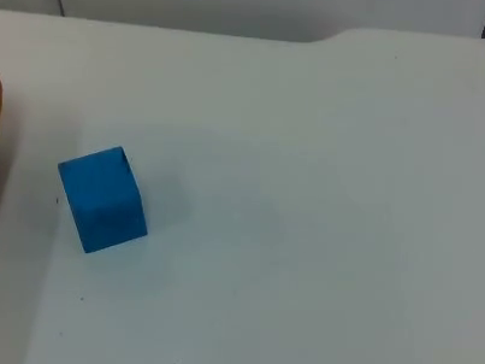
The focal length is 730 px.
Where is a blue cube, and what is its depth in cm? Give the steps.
Pixel: (99, 182)
Endpoints: (90, 154), (118, 242)
Span in pixels = sqrt((118 - 90)**2 + (242 - 154)**2) = 92 px
True span ~ 6.6 cm
Depth = focal length * true span / span in pixels = 730 * 6.6 / 92 = 52.4 cm
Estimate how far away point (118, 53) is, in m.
0.657
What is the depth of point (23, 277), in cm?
53.3
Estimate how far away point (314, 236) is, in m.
0.544
